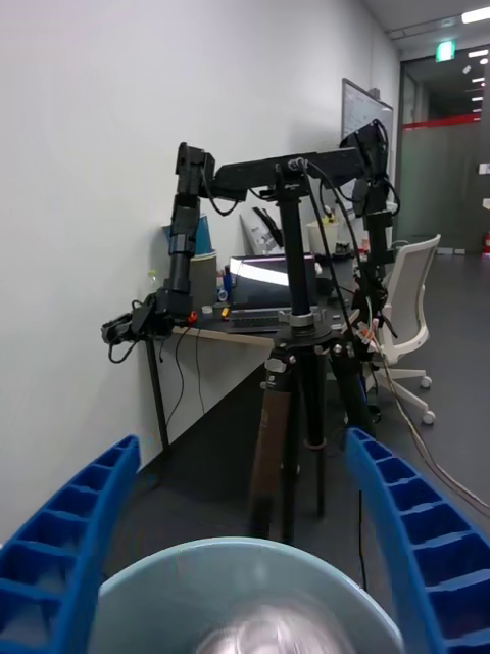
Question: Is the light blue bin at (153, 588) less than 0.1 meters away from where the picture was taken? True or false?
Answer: False.

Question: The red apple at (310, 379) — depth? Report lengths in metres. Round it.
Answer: Red apple not visible.

